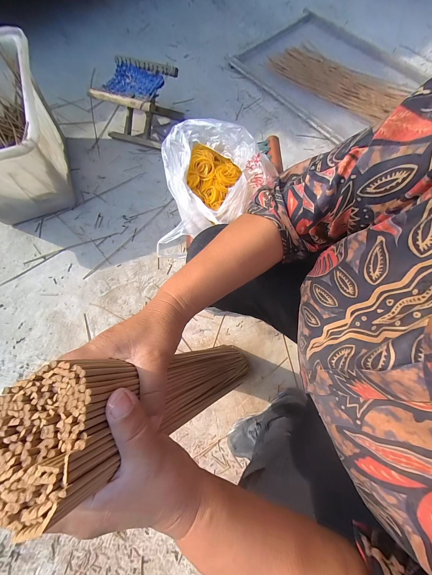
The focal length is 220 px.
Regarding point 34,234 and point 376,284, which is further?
point 34,234

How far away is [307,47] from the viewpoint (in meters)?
1.146

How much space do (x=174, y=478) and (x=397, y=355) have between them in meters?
0.169

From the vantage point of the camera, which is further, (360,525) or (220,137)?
(220,137)

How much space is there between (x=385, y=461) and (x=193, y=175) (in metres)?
0.561

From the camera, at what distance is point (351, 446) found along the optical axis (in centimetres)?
18.9

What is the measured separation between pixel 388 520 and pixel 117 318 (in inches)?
30.92

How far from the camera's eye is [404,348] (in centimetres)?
14.3

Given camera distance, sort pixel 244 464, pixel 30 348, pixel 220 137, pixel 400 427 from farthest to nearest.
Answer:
1. pixel 30 348
2. pixel 244 464
3. pixel 220 137
4. pixel 400 427

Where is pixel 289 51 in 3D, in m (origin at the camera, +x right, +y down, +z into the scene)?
(0.364, -1.169, 1.104)

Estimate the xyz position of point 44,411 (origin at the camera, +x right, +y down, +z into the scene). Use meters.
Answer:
(-0.097, 0.070, 0.126)

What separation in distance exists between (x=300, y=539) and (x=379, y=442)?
10.5 cm

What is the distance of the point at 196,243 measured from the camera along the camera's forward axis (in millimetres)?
372

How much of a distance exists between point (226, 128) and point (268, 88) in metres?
0.811

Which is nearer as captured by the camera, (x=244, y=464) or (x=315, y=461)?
(x=315, y=461)

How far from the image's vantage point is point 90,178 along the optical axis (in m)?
0.953

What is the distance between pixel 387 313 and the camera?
0.550 ft

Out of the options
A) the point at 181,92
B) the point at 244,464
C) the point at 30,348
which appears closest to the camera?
the point at 244,464

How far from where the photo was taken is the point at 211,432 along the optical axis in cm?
67.2

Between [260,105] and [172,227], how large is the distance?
730 millimetres

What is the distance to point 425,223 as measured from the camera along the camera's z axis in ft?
0.464

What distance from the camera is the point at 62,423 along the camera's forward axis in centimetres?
11.9

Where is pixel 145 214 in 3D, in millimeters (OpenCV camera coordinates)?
(-287, -298, 909)
